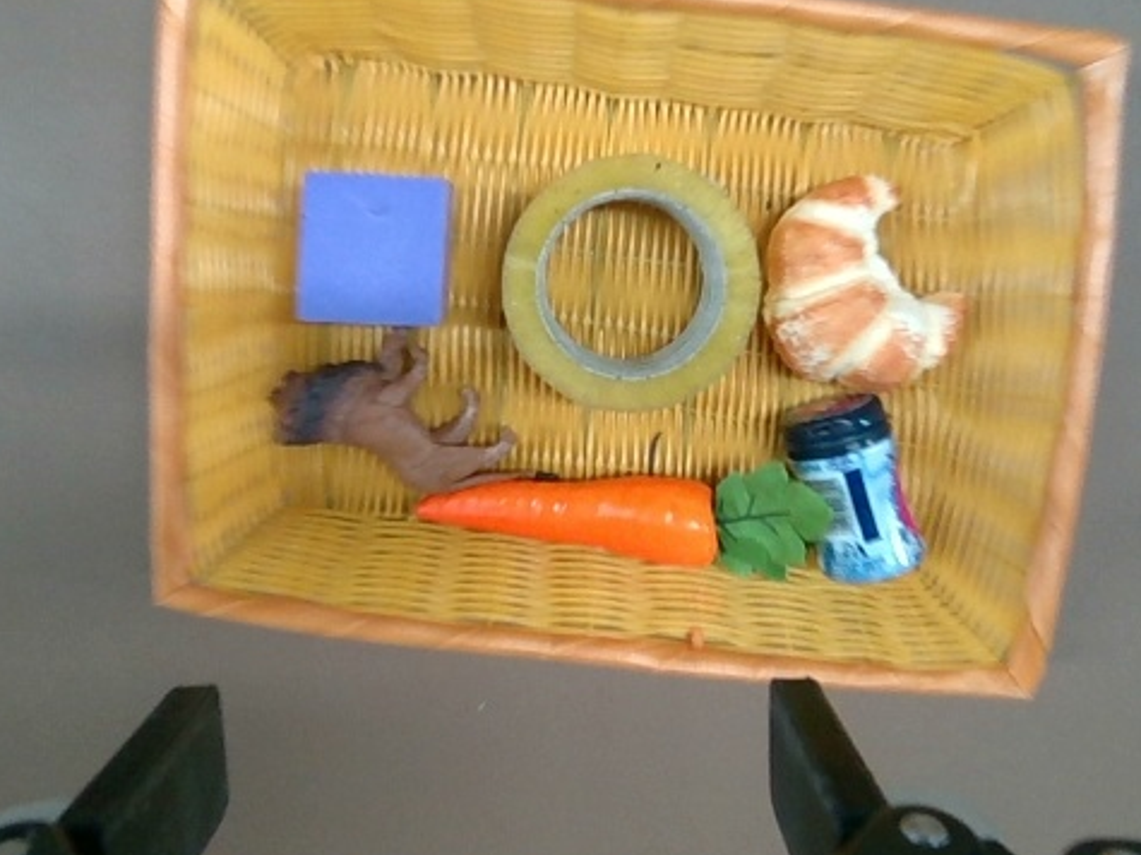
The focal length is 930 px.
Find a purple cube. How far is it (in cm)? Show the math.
Position in the image: (371, 226)
Edges: (298, 245), (449, 253)
Size in the image = √((449 − 298)² + (253 − 245)²) = 151 px
Real size ≈ 6.2 cm
Distance = focal length × real size / size in the image = 930 × 6.2 / 151 = 38.2 cm
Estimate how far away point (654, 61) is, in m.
0.402
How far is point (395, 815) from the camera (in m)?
0.472
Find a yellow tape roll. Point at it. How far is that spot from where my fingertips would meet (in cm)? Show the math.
Where the fingertips would meet: pixel (499, 695), depth ≈ 16.4 cm
Yellow tape roll: pixel (659, 378), depth ≈ 40.9 cm
Ahead = object depth − fingertip depth = 40.9 − 16.4 = 24.5 cm
Right of the fingertips ≈ 5.4 cm
Down from the fingertips ≈ -5.0 cm
Straight-line distance = √(ahead² + right² + down²) = √(24.5² + 5.4² + (-5.0)²) = 25.6 cm
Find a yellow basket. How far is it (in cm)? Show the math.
Position in the image: (493, 75)
Edges: (155, 271), (1096, 369)
Size in the image = √((1096 − 155)² + (369 − 271)²) = 946 px
Real size ≈ 39.2 cm
Distance = focal length × real size / size in the image = 930 × 39.2 / 946 = 38.5 cm
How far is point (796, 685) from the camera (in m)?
0.143
